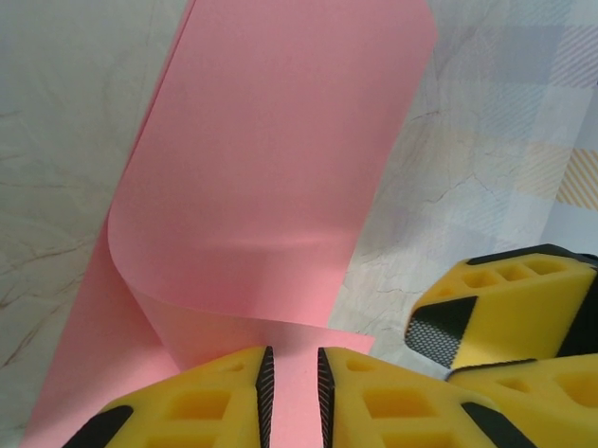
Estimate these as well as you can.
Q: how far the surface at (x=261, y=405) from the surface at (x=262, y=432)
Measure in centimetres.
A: roughly 1.2 cm
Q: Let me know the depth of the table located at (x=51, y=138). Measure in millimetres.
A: roughly 64 mm
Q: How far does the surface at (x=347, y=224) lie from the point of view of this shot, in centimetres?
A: roughly 14.5 cm
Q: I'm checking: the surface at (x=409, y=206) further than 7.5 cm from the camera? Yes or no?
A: yes
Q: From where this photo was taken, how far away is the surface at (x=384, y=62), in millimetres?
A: roughly 130 mm
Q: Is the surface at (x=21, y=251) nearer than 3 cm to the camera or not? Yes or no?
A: no
